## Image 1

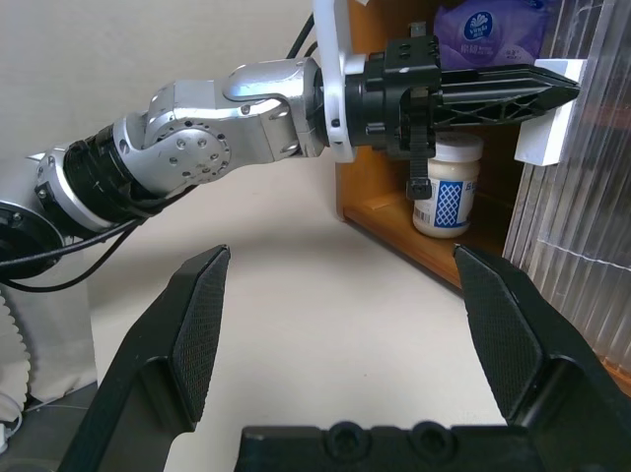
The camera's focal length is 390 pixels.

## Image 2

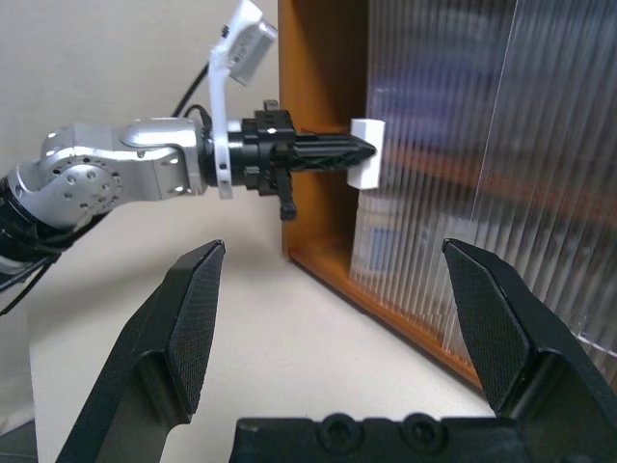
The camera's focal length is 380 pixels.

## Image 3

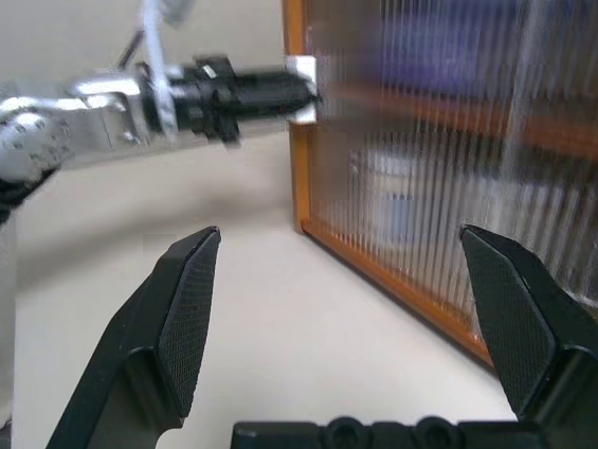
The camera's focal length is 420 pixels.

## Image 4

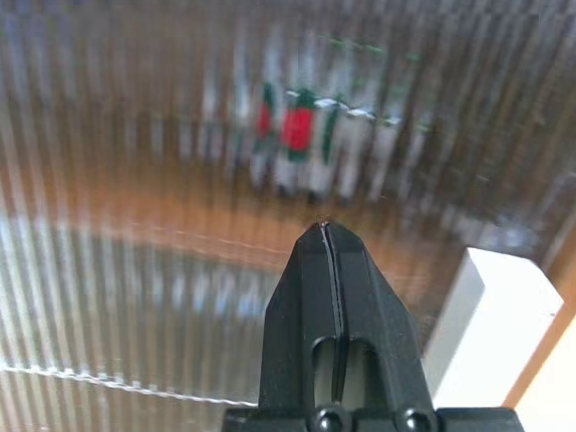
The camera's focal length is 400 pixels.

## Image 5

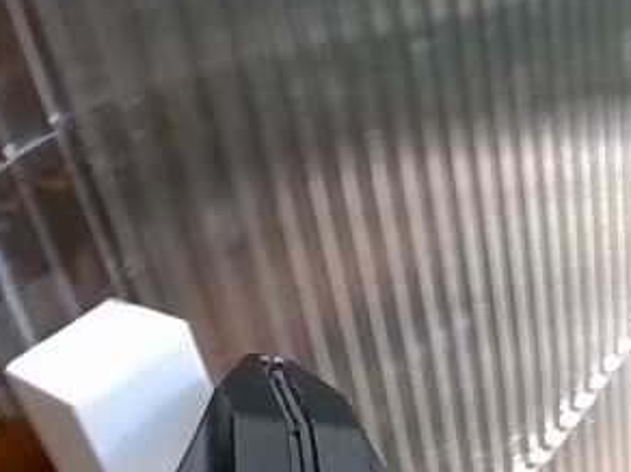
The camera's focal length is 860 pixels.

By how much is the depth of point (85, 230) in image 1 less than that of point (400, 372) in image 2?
53 mm

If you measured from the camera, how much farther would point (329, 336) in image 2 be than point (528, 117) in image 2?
152 mm

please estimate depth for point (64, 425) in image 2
273 mm

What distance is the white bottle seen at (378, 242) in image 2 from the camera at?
340 mm

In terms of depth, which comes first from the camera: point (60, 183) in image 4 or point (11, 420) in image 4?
point (60, 183) in image 4

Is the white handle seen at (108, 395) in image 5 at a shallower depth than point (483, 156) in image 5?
yes

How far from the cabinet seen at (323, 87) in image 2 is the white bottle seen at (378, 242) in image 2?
167 mm

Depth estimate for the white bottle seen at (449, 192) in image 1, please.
356 mm

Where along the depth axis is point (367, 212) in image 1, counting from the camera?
419 mm

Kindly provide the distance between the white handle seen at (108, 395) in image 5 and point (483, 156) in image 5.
105 mm

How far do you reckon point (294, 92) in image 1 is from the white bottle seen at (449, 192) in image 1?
201 mm

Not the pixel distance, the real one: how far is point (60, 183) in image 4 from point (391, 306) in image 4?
144 mm

